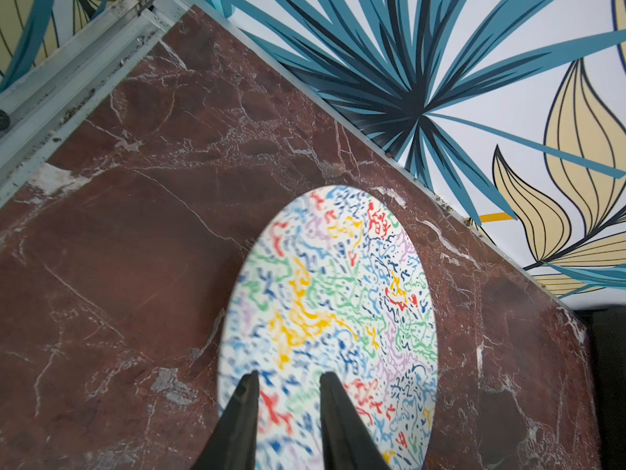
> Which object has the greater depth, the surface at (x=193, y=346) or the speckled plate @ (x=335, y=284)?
The farther one is the speckled plate @ (x=335, y=284).
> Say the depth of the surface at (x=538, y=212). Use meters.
Its depth is about 0.394 meters.
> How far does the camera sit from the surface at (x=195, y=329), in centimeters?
The depth is 18.5 centimeters.
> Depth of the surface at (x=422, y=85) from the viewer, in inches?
Maybe 11.7 inches.
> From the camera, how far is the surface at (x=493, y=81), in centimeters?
It's 27.8 centimeters away.
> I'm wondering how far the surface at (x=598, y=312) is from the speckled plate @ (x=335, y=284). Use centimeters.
About 58.8 centimeters apart.
